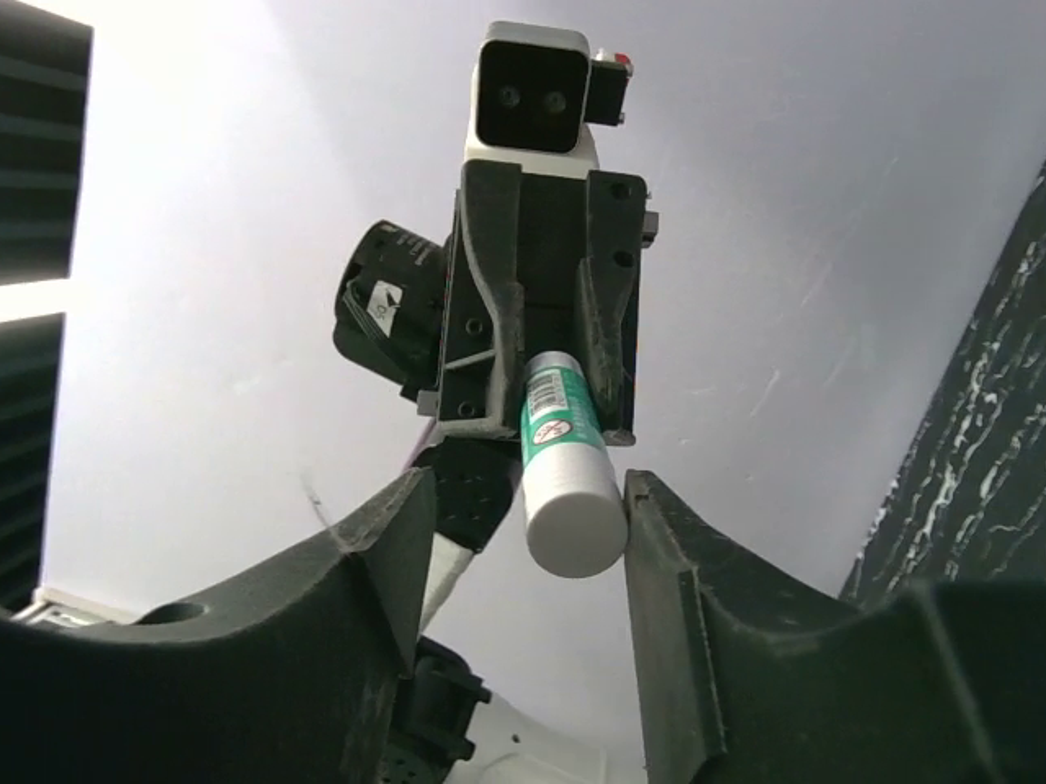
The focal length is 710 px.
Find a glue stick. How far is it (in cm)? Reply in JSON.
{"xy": [572, 502], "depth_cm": 13.1}
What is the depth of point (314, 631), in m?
0.076
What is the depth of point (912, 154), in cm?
67.7
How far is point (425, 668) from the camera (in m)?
0.519
